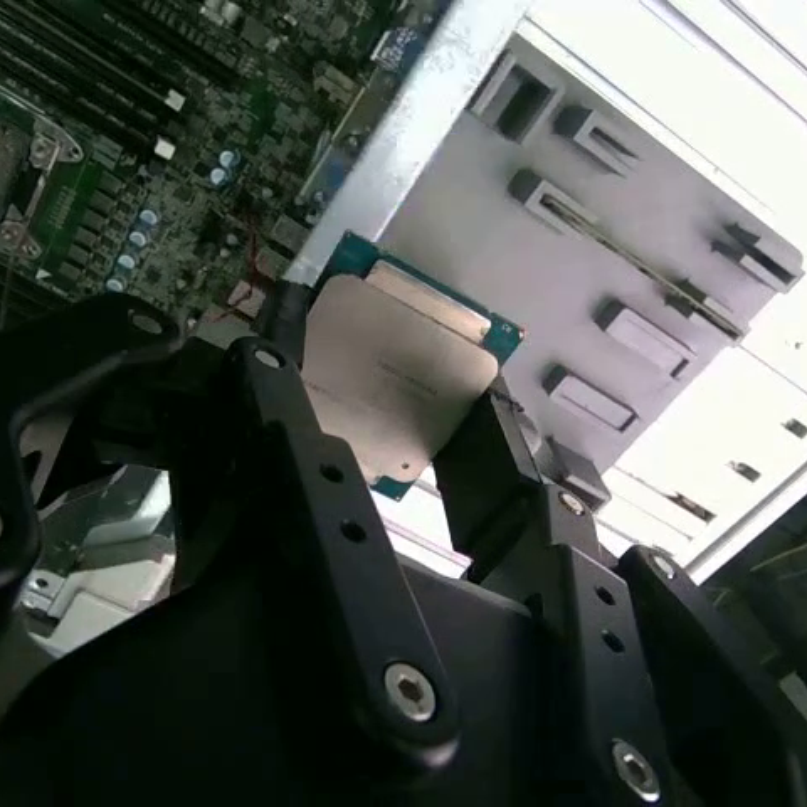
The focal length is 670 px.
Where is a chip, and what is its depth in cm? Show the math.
Position in the image: (402, 375)
Edges: (306, 328), (464, 417)
Size in the image = √((464 - 306)² + (417 - 328)²) = 181 px
Actual size ≈ 4.0 cm
Depth = focal length × actual size / size in the image = 670 × 4.0 / 181 = 14.8 cm
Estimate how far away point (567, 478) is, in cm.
37.8
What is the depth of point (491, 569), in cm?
11.9
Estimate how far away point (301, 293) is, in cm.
14.3
